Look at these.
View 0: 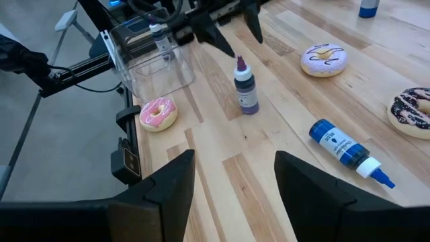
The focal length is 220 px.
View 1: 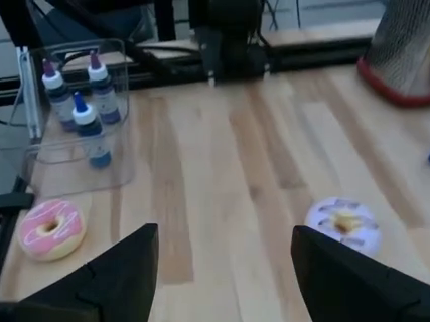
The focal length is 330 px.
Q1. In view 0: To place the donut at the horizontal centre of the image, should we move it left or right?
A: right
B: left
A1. B

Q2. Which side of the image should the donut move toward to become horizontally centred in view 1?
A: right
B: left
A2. A

